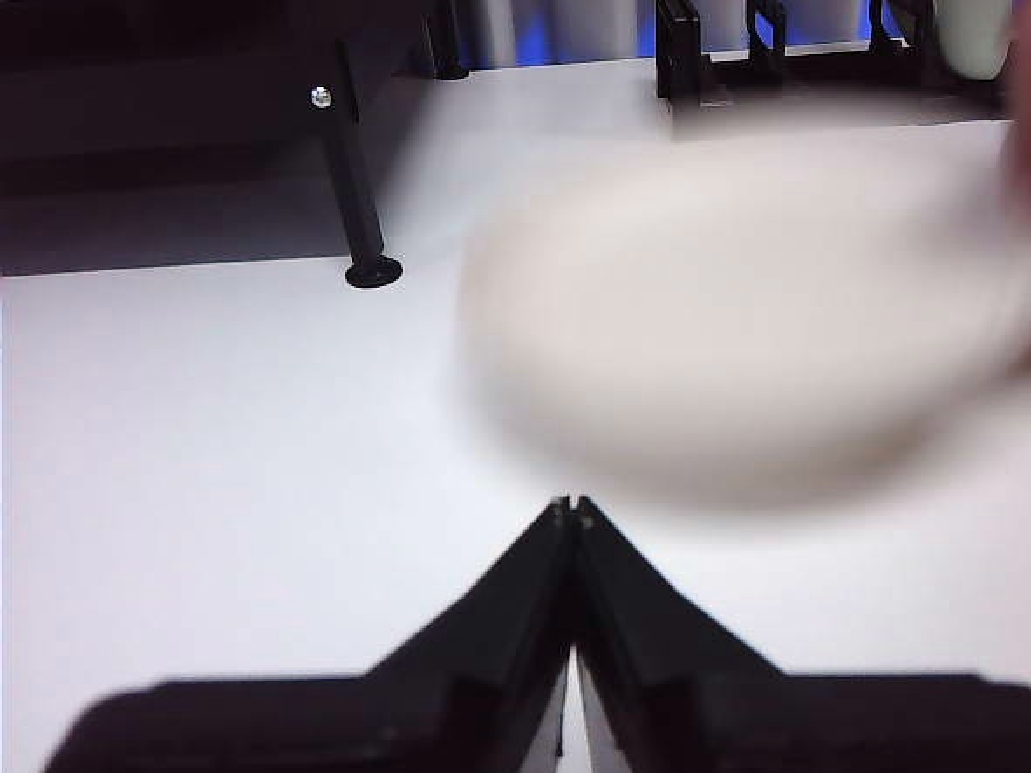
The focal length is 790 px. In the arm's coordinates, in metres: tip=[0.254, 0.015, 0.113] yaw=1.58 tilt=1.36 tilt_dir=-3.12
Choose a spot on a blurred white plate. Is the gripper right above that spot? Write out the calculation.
Blurred white plate: at (761, 337)
Where the gripper would land: below the image
Error right in the image ≈ 0.077 m
Error up in the image ≈ 0.193 m
Image right, in the arm's axes = (cos(yaw), sin(yaw)) = (cos(1.58), sin(1.58)) = (-0.009, 1.000)
Image up, in the arm's axes = (-sin(yaw), cos(yaw)) = (-1.000, -0.009)
Move = error right × image right + error up × image up = 0.077 × (-0.009, 1.000) + 0.193 × (-1.000, -0.009) = (-0.194, 0.075) m
Target = tip + move = (0.254, 0.015) + (-0.194, 0.075) = (0.060, 0.090) m
Length of the move = √((-0.194)² + 0.075²) = 0.208 m
Lined up (within 0.02 m)? 0.208 ≥ 0.02, so no
